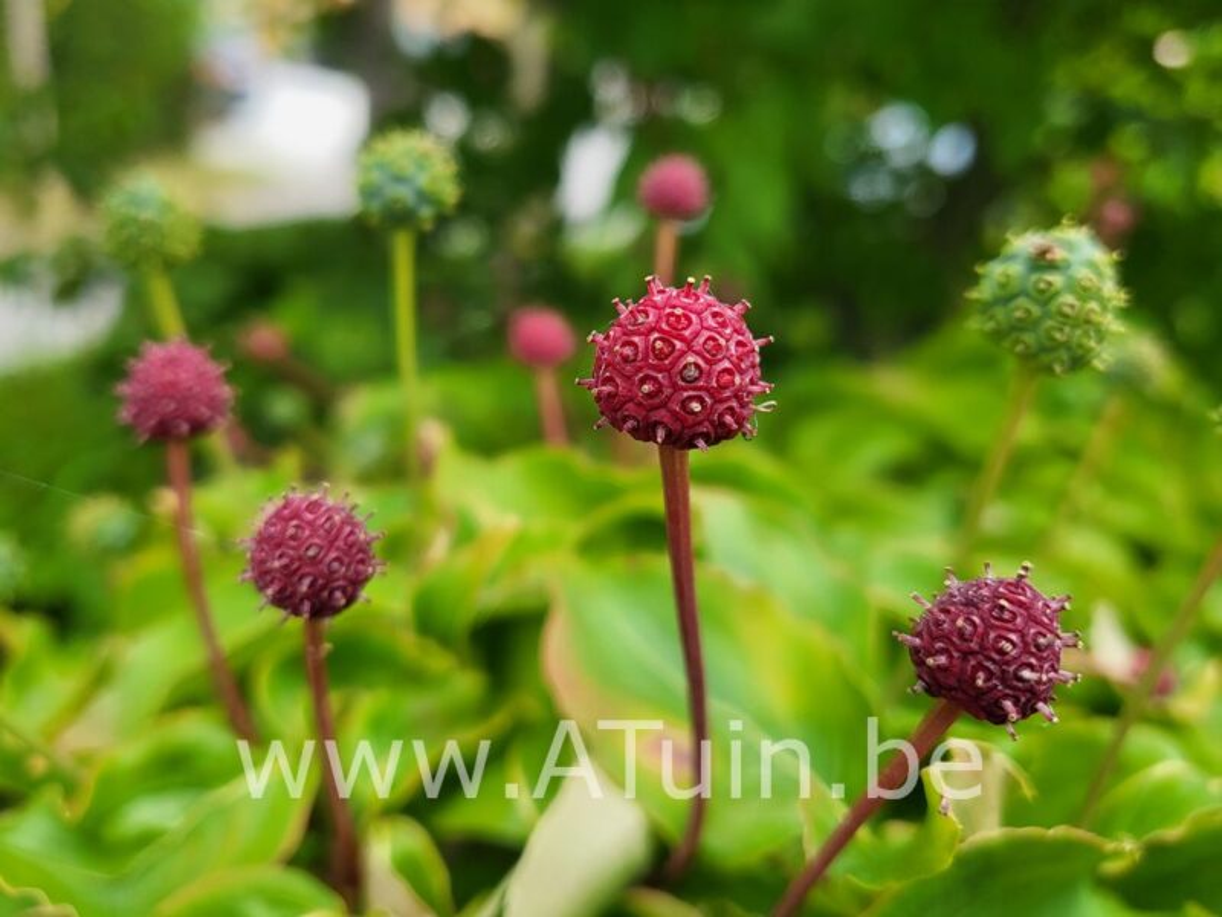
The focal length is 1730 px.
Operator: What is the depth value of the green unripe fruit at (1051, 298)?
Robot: Looks like 19.1 cm.
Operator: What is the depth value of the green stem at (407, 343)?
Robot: Looks like 22.7 cm.
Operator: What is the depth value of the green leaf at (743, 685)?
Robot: Looks like 20.2 cm.
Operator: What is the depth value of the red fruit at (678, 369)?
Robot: Looks like 14.4 cm.
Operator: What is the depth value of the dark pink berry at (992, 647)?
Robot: Looks like 14.6 cm.
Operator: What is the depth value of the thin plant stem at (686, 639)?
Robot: Looks like 16.5 cm.
